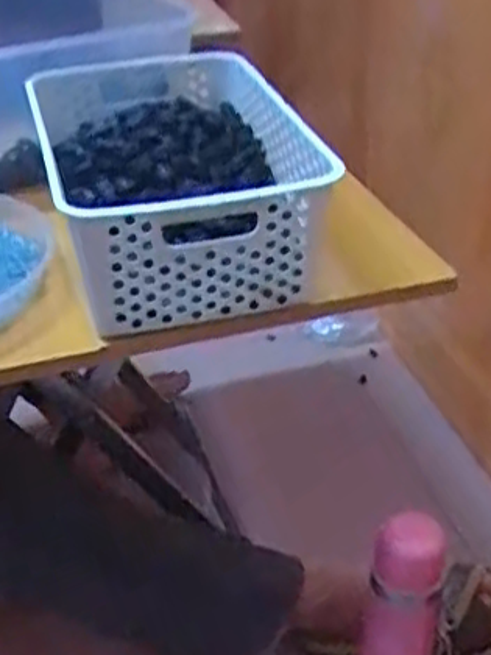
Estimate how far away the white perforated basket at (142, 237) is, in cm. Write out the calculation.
Endpoints: (45, 169), (346, 169)
Actual span: about 25.0 cm
Apparent span = 346 - 45 = 301 px
Focal length: about 910 px
Depth = focal length * actual span / apparent span = 910 * 25.0 / 301 = 75.6 cm
